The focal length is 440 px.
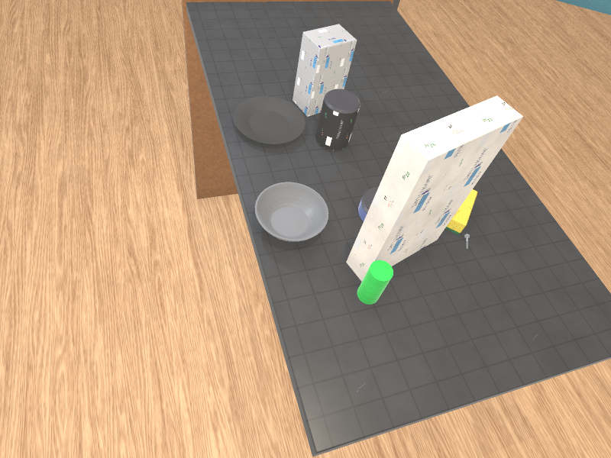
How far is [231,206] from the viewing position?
1.871m

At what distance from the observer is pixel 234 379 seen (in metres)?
1.452

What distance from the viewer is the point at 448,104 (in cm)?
109.9

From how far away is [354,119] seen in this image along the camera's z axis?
0.880m

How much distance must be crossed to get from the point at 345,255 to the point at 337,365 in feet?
0.661

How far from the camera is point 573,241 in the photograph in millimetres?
2054

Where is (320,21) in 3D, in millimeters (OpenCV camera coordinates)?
(42, -588, 1237)

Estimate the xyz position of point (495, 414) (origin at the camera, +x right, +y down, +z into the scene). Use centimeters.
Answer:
(66.1, 64.5, 151.8)

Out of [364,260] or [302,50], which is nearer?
[364,260]

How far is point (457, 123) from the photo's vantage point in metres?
0.562

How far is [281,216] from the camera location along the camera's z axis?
80.7 centimetres

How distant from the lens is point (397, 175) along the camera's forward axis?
568 mm

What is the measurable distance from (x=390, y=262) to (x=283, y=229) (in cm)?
19.9

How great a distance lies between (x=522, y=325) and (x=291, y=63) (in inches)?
31.20

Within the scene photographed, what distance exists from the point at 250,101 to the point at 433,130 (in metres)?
0.529

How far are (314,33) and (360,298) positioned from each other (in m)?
0.539

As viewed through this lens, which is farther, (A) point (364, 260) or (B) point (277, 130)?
(B) point (277, 130)

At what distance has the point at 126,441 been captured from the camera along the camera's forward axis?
4.268ft

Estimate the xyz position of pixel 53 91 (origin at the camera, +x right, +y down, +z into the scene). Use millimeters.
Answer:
(-1221, -669, 2115)

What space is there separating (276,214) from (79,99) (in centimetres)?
176.8
